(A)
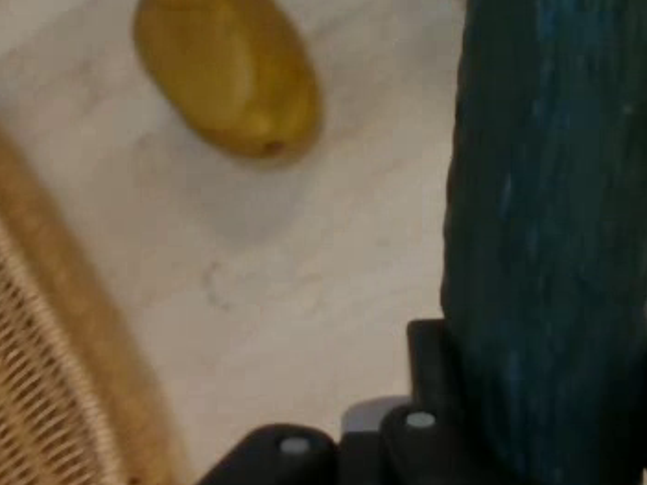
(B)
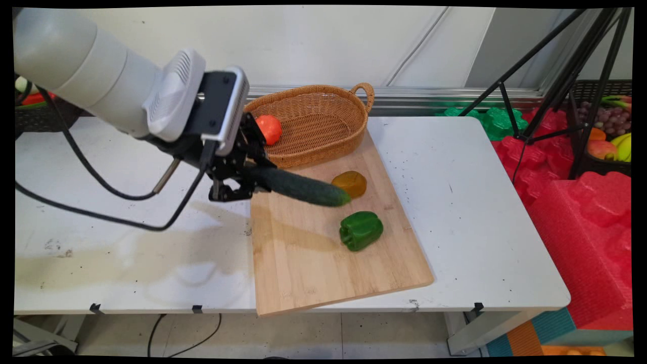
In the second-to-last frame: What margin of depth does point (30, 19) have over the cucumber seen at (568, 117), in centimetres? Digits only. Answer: 38.2
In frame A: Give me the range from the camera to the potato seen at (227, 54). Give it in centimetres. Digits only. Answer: 42.3
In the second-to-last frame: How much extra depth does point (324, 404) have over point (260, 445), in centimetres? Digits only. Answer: 32.6
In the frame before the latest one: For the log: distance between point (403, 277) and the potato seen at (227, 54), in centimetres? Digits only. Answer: 11.3
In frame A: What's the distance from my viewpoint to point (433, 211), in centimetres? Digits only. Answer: 44.3
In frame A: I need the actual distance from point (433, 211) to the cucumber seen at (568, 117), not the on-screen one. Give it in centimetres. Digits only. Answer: 29.6
